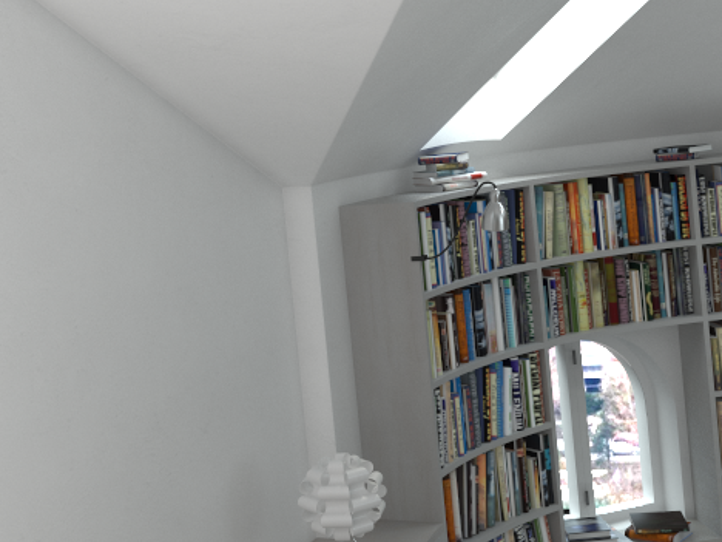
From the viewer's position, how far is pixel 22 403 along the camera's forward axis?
394 centimetres

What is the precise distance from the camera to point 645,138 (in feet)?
23.5

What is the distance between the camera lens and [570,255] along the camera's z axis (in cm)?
671

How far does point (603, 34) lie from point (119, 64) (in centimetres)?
255

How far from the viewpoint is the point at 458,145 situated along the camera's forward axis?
6518 mm

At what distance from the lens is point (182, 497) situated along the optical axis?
4807 mm

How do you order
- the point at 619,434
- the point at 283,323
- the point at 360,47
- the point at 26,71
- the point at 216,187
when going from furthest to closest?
the point at 619,434 > the point at 283,323 > the point at 216,187 > the point at 360,47 > the point at 26,71

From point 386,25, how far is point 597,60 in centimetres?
244

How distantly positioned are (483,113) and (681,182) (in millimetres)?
1091

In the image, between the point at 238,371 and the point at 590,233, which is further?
the point at 590,233

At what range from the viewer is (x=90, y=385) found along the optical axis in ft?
14.0

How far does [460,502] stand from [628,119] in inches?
83.0

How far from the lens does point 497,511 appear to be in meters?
6.50

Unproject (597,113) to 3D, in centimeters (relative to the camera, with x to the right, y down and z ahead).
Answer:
(116, -78, 680)

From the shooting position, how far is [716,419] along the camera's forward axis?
7.00 m

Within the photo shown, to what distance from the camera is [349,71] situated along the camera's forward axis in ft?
14.6

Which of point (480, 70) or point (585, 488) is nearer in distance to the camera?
point (480, 70)

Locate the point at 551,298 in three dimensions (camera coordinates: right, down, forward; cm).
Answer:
(91, 13, 667)

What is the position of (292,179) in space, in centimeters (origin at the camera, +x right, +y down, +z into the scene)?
(-28, -37, 557)

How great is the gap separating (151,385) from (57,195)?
820 mm

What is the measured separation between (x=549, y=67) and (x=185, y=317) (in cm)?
242

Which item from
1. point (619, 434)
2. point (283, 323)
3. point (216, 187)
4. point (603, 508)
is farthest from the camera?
point (619, 434)

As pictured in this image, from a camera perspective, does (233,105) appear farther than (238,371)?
No
